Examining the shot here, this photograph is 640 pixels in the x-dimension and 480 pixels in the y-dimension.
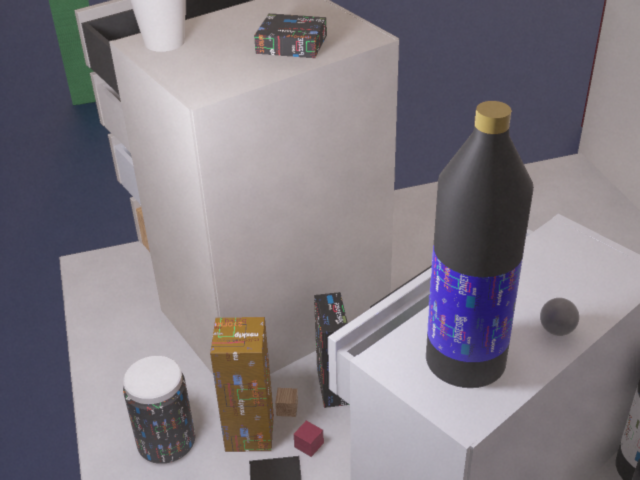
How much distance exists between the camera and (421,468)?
927 millimetres

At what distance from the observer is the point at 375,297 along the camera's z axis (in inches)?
56.44

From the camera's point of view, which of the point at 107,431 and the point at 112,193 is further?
the point at 112,193

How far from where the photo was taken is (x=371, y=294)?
1.42 metres

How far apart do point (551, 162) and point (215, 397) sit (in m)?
0.93

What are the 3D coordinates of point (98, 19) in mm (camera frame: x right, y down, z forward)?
(-339, -337, 1307)

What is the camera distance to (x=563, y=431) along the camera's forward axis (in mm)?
1022

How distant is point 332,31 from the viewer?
119.4cm

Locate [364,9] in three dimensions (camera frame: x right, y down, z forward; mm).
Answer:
(221, -1143, 4235)

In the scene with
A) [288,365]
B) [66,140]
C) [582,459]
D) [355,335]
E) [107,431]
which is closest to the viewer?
[355,335]

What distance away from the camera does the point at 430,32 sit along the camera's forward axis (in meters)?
4.01

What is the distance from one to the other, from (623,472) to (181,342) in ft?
2.35

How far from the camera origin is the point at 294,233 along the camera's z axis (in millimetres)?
1241

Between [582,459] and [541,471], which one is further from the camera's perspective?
[582,459]

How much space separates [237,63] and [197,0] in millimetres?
317

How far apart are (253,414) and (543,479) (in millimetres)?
401

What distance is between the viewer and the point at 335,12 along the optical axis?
1.24 meters

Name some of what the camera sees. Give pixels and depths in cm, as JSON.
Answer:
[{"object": "jar", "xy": [159, 409], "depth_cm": 116.5}]
